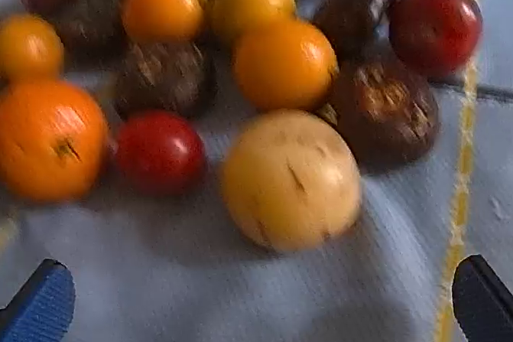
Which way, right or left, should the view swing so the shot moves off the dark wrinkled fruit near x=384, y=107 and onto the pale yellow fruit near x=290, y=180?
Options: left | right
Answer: left
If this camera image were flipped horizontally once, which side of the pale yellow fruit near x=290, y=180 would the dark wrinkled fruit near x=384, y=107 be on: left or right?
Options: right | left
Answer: left
